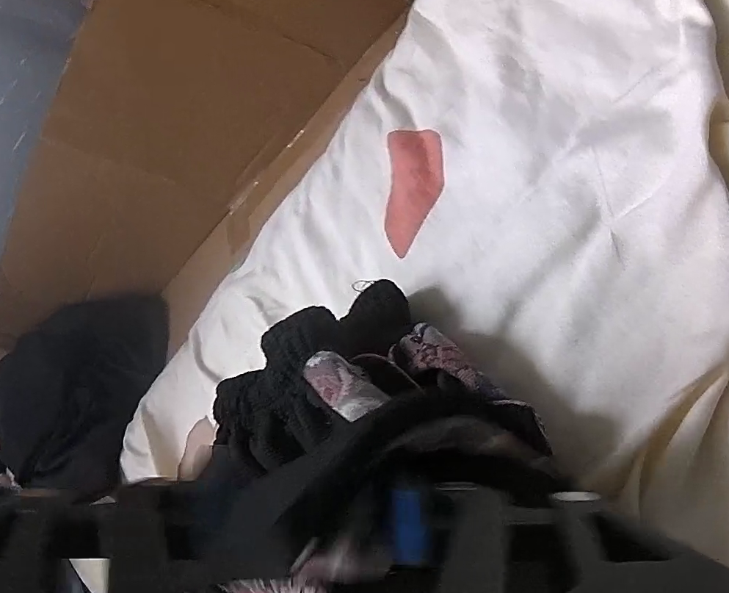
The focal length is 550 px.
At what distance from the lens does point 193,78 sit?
0.422 metres

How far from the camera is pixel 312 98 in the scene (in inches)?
17.94

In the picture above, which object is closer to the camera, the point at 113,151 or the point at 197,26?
the point at 197,26

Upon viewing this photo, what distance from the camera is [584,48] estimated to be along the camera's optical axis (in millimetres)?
231

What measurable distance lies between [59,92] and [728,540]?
54.1 centimetres

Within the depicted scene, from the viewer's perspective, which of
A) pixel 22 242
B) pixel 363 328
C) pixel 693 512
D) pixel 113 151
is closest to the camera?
pixel 693 512

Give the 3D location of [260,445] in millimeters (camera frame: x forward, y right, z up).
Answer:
(279, -54, -79)

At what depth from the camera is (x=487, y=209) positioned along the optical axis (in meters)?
0.267

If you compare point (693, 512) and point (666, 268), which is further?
point (666, 268)

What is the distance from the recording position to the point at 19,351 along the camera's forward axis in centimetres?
67.5

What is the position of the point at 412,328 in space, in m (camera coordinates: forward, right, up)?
(0.258, 0.023, -0.015)

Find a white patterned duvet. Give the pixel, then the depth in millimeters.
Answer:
[608,89], 220 millimeters

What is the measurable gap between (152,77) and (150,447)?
343 millimetres

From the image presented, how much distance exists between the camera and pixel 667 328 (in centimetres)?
17.7

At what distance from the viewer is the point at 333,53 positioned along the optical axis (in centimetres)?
41.9

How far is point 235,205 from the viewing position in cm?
55.9

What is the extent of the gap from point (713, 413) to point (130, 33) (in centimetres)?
44.5

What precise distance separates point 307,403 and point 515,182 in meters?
0.145
